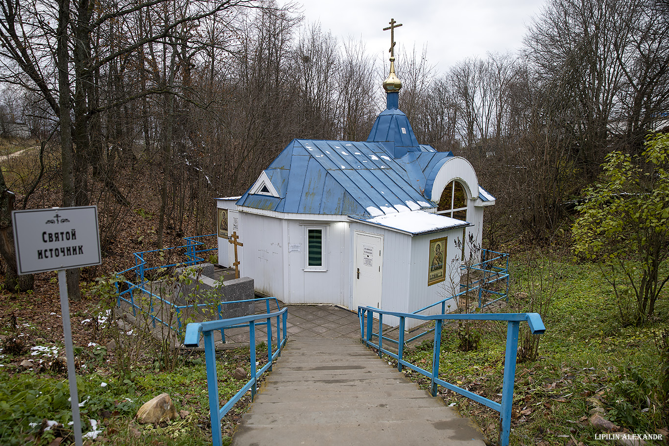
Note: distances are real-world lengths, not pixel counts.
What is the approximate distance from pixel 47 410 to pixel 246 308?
6.65 meters

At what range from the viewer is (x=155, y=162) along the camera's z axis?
1838 cm

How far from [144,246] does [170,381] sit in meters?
11.8

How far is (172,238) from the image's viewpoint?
59.7 feet

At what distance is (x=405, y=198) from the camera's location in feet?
40.8

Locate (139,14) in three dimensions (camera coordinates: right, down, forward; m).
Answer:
(-6.15, -6.59, 12.44)

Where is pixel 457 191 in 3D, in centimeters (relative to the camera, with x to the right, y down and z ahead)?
(447, -116, 1428)

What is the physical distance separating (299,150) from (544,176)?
39.1 feet

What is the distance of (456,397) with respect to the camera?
482 cm

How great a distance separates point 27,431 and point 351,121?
2776cm

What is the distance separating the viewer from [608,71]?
1908 centimetres

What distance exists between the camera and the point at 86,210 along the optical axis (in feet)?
11.0

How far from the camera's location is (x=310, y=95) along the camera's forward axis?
28.2 meters

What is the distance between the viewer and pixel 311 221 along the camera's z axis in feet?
38.2

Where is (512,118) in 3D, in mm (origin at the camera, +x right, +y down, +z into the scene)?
(11906, -7029, 26391)

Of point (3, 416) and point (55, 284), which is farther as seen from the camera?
point (55, 284)

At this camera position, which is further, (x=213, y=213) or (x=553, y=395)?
(x=213, y=213)

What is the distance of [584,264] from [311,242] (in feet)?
34.7

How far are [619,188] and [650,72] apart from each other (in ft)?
48.7

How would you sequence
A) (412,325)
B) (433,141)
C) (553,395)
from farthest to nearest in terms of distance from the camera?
(433,141), (412,325), (553,395)

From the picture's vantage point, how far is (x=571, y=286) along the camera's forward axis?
1238 centimetres

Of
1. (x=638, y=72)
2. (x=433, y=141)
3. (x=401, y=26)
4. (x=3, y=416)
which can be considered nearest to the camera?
(x=3, y=416)

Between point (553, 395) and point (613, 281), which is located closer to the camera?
point (553, 395)
